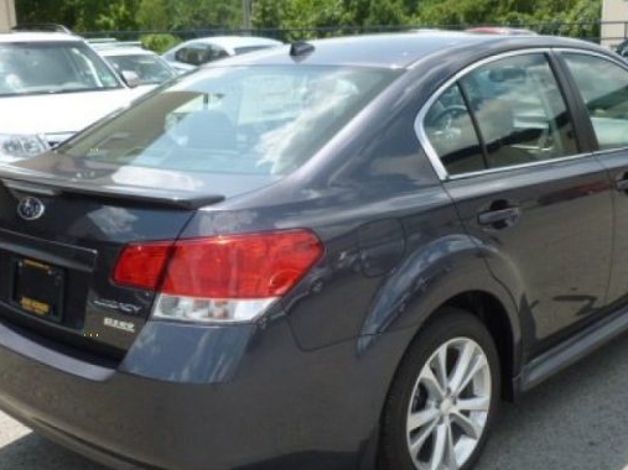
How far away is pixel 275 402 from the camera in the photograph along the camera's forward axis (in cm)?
266

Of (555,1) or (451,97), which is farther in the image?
(555,1)

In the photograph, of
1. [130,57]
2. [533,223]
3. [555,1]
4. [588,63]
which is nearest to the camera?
[533,223]

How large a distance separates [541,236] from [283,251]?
140cm

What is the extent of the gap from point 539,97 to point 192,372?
7.07 feet

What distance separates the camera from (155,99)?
409cm

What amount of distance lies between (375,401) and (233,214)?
30.5 inches

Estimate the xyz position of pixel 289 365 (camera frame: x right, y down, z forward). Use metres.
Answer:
(-0.07, 0.39, 2.67)

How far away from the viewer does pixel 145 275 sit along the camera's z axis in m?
2.71

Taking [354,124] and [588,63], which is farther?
[588,63]

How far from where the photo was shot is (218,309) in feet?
8.62

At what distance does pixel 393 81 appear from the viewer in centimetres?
338

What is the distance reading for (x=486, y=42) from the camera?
382cm

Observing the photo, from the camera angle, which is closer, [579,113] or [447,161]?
[447,161]

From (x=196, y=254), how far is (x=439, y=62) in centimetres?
141

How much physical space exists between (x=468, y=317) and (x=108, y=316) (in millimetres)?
1308

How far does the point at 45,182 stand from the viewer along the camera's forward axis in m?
3.10

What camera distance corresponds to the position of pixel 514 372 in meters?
3.57

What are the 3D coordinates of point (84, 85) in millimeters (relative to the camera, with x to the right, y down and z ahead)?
(-2161, -1405, 8603)

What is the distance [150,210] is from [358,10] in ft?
222

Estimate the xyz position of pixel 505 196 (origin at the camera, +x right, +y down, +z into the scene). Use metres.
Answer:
(0.75, -0.15, 3.49)

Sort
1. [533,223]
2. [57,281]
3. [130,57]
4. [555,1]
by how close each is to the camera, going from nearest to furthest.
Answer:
[57,281] < [533,223] < [130,57] < [555,1]

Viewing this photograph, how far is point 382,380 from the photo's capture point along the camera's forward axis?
9.56 feet
